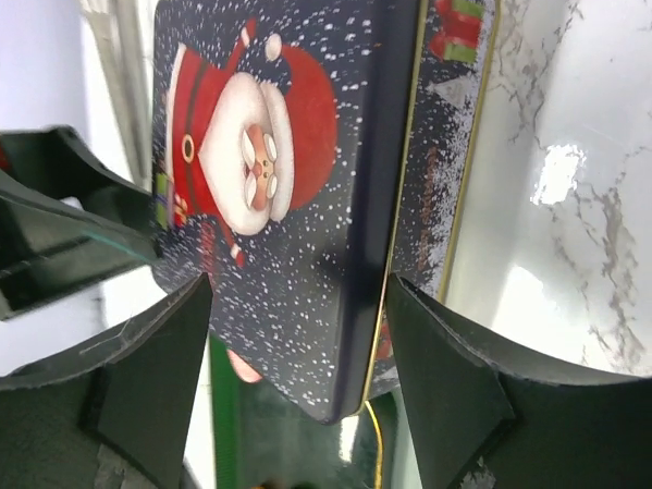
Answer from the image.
1. I want to know how far the Santa tin at (297, 99) is from the camera. In cm, please.
13.9cm.
